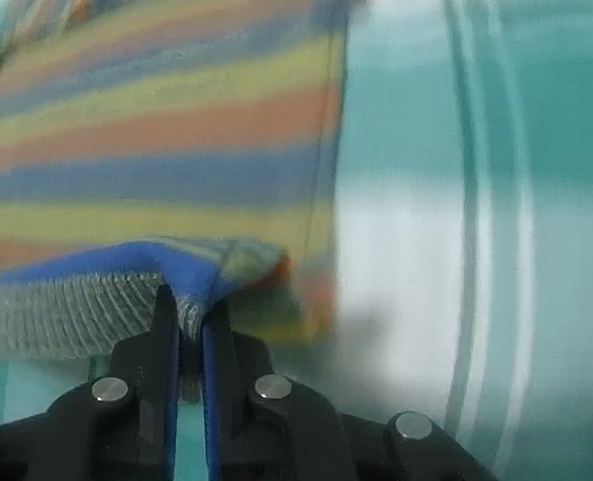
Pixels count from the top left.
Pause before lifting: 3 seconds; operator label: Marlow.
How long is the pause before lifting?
3 seconds
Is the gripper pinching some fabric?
Yes, its jaws are closed on a fold of fabric.
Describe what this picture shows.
A black gripper holds the edge of a multicoloured striped cloth item with a grey ribbed band, above a teal and white patterned fabric.
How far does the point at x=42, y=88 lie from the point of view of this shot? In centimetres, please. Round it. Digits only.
29
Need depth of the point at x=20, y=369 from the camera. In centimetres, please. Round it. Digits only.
23
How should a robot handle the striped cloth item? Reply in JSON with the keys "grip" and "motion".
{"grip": "pinch a fold of the fabric firmly", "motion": "lift slowly and avoid yanking so the cloth does not stretch or slip"}
